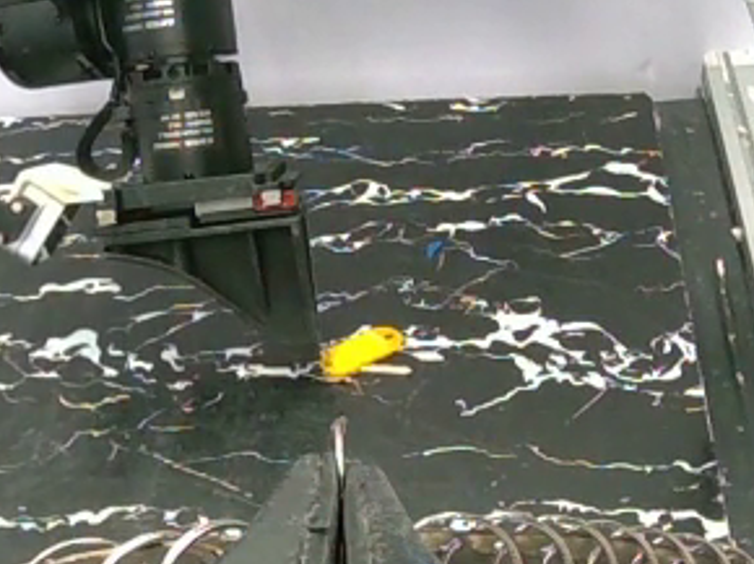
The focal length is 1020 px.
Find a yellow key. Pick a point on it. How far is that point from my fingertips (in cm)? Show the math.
Where the fingertips would meet: pixel (339, 483), depth ≈ 14.9 cm
Yellow key: pixel (367, 349), depth ≈ 55.9 cm
Ahead = object depth - fingertip depth = 55.9 - 14.9 = 41.0 cm
Right of the fingertips ≈ 1.0 cm
Down from the fingertips ≈ -2.3 cm
Distance = √(ahead² + right² + down²) = √(41.0² + 1.0² + (-2.3)²) = 41.1 cm
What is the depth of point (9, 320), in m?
0.614
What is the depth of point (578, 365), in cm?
53.7
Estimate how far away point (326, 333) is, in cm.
57.6
